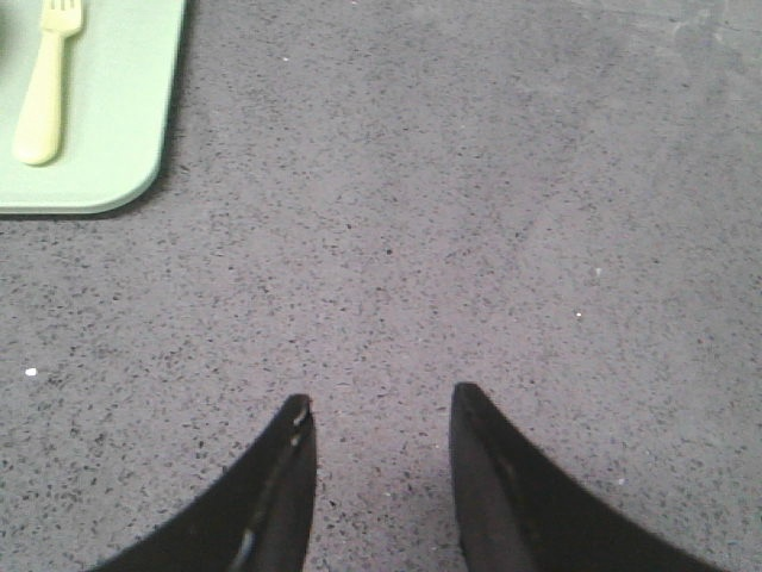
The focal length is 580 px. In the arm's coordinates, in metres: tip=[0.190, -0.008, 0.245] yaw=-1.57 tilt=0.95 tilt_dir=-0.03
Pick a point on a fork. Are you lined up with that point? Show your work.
Fork: at (38, 130)
Going straight down, the gripper lands at: (376, 553)
Gap right in the image ≈ -0.190 m
Gap up in the image ≈ 0.216 m
Image right, in the arm's axes = (cos(yaw), sin(yaw)) = (cos(-1.57), sin(-1.57)) = (0.001, -1.000)
Image up, in the arm's axes = (-sin(yaw), cos(yaw)) = (1.000, 0.001)
Move = gap right × image right + gap up × image up = -0.190 × (0.001, -1.000) + 0.216 × (1.000, 0.001) = (0.216, 0.190) m
New position = tip + move = (0.190, -0.008) + (0.216, 0.190) = (0.406, 0.182) m
Distance to move = √(0.216² + 0.190²) = 0.288 m
Lined up (within 0.02 m)? 0.288 ≥ 0.02, so no
